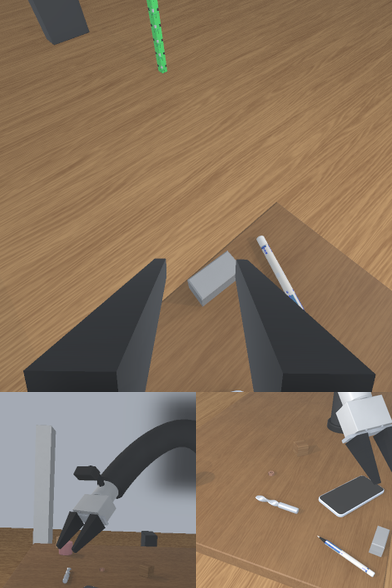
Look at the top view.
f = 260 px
Q: Can you tell how far the pen at x=277, y=269 is from the camera in m? Reply in plain English.
A: 0.27 m.
Q: Work out how far the block at x=213, y=278 is from the pen at x=277, y=269. Report lengths in m. Reply in plain English.
A: It's about 0.07 m.
Q: Which of these is closer to the viewer: the point at x=61, y=184 or the block at x=213, y=278? Reply in plain English.
A: The block at x=213, y=278.
